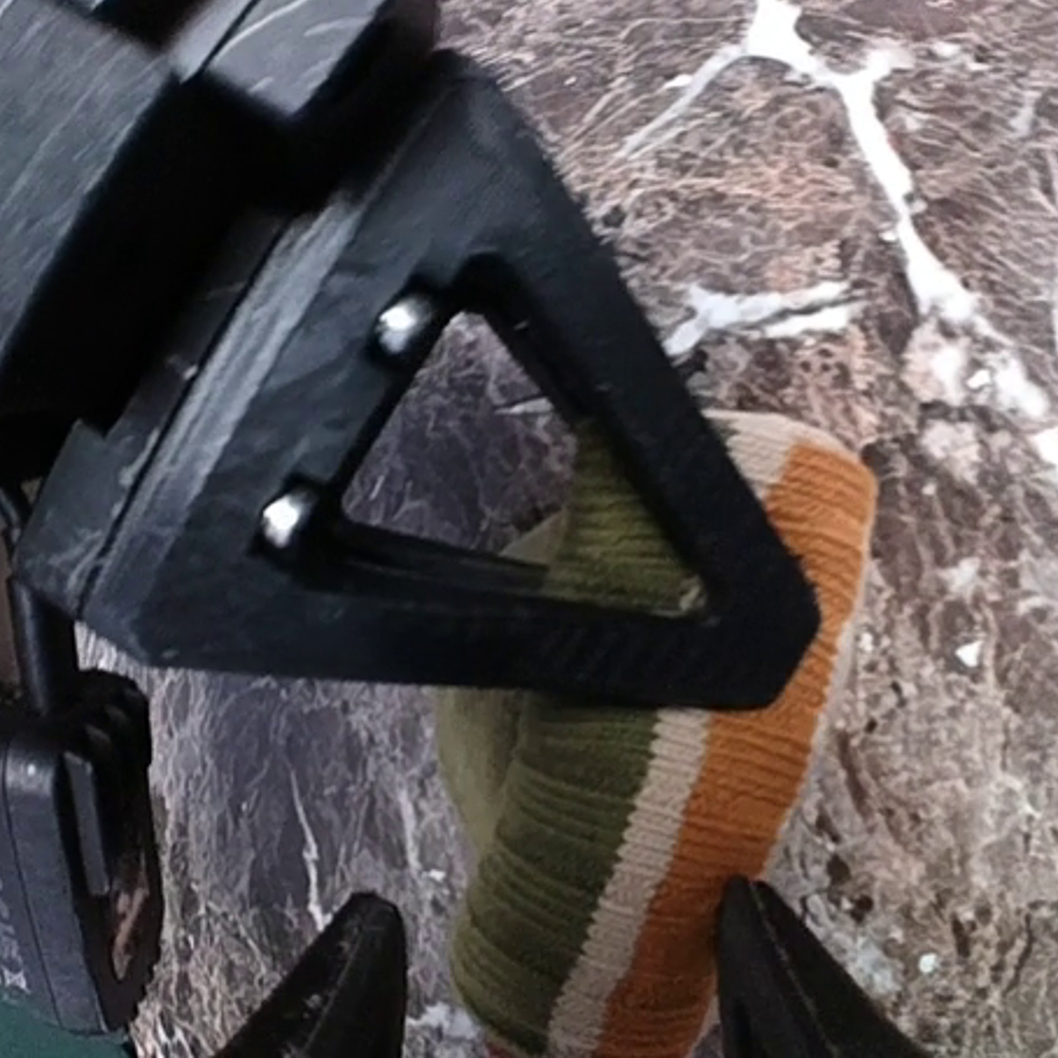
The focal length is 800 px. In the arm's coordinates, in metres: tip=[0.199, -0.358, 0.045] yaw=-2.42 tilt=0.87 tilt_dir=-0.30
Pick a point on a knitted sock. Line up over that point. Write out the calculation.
Knitted sock: pixel (611, 819)
Spot straight below the gripper: (563, 924)
Gap right in the image ≈ 0.008 m
Gap up in the image ≈ 0.015 m
Image right, in the arm's axes = (cos(yaw), sin(yaw)) = (cos(-2.42), sin(-2.42)) = (-0.751, -0.661)
Image up, in the arm's axes = (-sin(yaw), cos(yaw)) = (0.661, -0.751)
Move = gap right × image right + gap up × image up = 0.008 × (-0.751, -0.661) + 0.015 × (0.661, -0.751) = (0.004, -0.017) m
New position = tip + move = (0.199, -0.358) + (0.004, -0.017) = (0.203, -0.375) m
Length of the move = √(0.004² + (-0.017)²) = 0.017 m
Lined up to begin with (within 0.02 m)? 0.017 < 0.02, so yes
